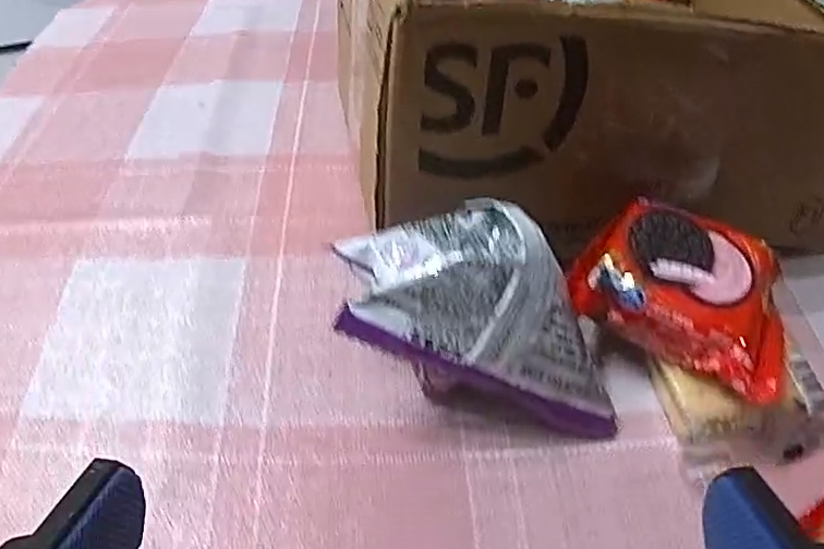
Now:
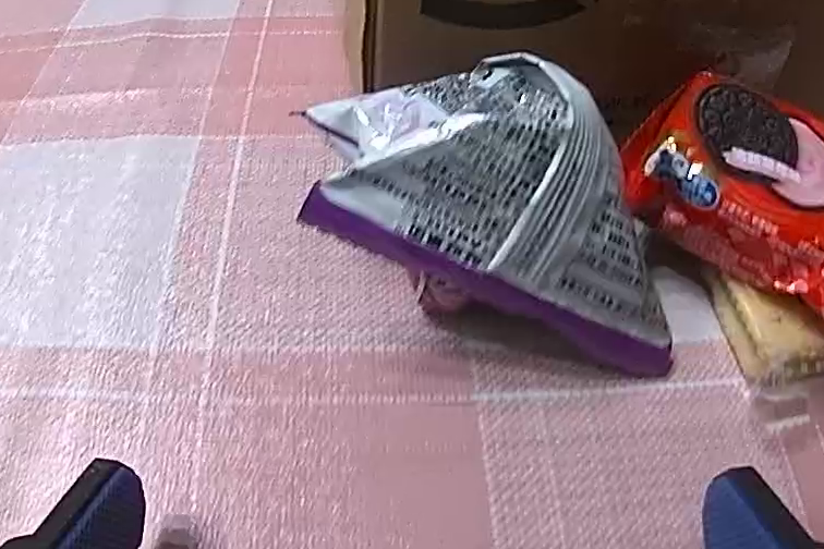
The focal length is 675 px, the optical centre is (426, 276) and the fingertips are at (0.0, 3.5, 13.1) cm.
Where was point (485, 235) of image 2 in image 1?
[465, 338]
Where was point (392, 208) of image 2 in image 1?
[399, 320]
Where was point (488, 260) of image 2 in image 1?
[468, 356]
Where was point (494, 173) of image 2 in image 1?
[470, 295]
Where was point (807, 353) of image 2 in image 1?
[722, 416]
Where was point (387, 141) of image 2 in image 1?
[395, 271]
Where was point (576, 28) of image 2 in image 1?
[537, 173]
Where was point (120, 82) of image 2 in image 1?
[176, 209]
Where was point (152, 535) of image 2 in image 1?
out of view
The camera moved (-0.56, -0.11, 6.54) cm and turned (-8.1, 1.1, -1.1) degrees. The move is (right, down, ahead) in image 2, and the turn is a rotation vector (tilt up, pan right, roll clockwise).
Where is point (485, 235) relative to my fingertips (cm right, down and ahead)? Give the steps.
In image 1: (465, 338)
Lens distortion: small
With the camera's turn undone = (465, 338) rotated by (8.1, -1.1, 1.1) degrees = (452, 243)
Shift in x = 452 - 485 = -33 px
Pixels from centre = 452 - 426 = 26 px
Depth = (focal length * move right - pixels from centre * move ahead) / shift = (675 * (-0.56) - 26 * 6.54) / (-33) = (-378 - 170.04) / (-33) = -548.04 / (-33) = 16.6 cm
Right of the camera = (x - centre x) * depth / focal length = (485 - 426) * 16.6 / 675 = 1.5 cm
Down from the camera = (y - centre y) * depth / focal length = (235 - 276) * 16.6 / 675 = -1.0 cm
Offset = (right, down, depth) - fingertips = (1.5, -1.0, 16.6) - (0.0, 3.5, 13.1) = (1.5, -4.5, 3.5) cm
Would closing now pinch that exact spot? no
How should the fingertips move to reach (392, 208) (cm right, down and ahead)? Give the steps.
In image 1: (399, 320)
Lens distortion: small
With the camera's turn undone = (399, 320) rotated by (8.1, -1.1, 1.1) degrees = (386, 224)
Shift in y = 224 - 208 = 16 px
Pixels from centre = 224 - 276 = -52 px
Depth = (focal length * move down - pixels from centre * move ahead) / shift = (675 * (-0.11) - (-52) * 6.54) / 16 = (-74.25 - (-340.08)) / 16 = 265.83 / 16 = 16.6 cm
Right of the camera = (x - centre x) * depth / focal length = (392 - 426) * 16.6 / 675 = -0.8 cm
Down from the camera = (y - centre y) * depth / focal length = (208 - 276) * 16.6 / 675 = -1.7 cm
Offset = (right, down, depth) - fingertips = (-0.8, -1.7, 16.6) - (0.0, 3.5, 13.1) = (-0.8, -5.2, 3.5) cm
Would closing now pinch that exact spot? no
